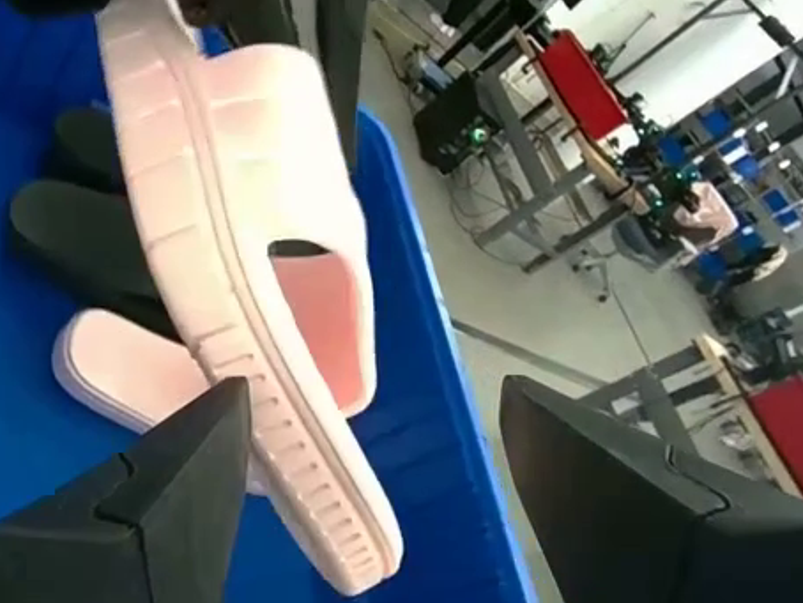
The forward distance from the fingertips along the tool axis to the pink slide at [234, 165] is 50mm.
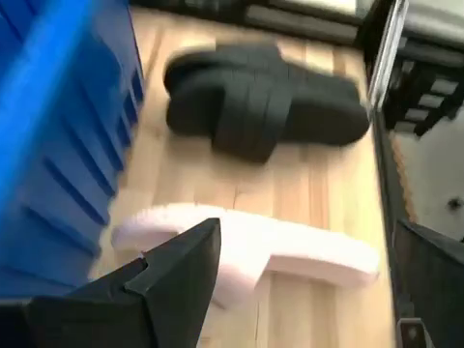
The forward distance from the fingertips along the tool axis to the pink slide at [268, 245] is 121mm.
